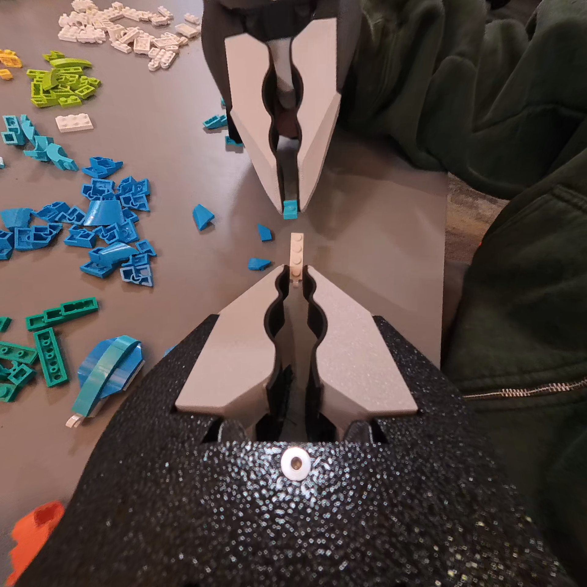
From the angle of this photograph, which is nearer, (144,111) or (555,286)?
(555,286)

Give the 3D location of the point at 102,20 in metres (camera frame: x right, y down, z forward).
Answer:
(-0.225, -0.322, 0.290)

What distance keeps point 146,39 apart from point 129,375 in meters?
0.38

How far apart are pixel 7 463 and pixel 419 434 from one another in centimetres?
17.3

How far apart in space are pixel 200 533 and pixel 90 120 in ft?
1.02

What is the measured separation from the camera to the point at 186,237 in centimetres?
18.1

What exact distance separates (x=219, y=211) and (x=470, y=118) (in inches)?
9.41

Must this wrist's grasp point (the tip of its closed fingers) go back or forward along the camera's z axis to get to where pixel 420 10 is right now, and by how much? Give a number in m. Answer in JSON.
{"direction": "forward", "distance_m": 0.042}

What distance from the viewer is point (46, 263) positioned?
0.509 ft

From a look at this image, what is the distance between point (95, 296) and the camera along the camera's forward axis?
0.15 m

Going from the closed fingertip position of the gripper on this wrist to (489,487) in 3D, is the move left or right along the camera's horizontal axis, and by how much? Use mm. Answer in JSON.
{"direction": "right", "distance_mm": 40}

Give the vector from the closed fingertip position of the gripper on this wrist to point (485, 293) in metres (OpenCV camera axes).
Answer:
(0.196, 0.015, 0.100)

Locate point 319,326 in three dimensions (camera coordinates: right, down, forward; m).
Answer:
(0.011, 0.013, 0.099)

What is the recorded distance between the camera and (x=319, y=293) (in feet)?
0.35

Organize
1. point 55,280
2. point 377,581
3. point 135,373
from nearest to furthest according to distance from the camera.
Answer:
point 377,581, point 135,373, point 55,280

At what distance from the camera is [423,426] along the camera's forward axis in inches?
2.37

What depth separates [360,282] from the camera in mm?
188

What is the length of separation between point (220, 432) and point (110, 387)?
0.10m

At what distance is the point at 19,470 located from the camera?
111mm

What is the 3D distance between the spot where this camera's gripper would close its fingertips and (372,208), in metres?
0.12

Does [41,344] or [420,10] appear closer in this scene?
[41,344]

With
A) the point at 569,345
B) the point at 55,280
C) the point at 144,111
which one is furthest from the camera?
the point at 144,111

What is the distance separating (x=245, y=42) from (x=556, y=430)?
12.32 inches

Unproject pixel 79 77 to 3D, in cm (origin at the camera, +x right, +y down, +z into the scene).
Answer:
(-20.7, -20.8, 23.8)

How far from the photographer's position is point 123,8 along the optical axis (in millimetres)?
320

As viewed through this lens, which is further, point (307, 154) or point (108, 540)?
point (307, 154)

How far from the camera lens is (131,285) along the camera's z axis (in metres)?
0.16
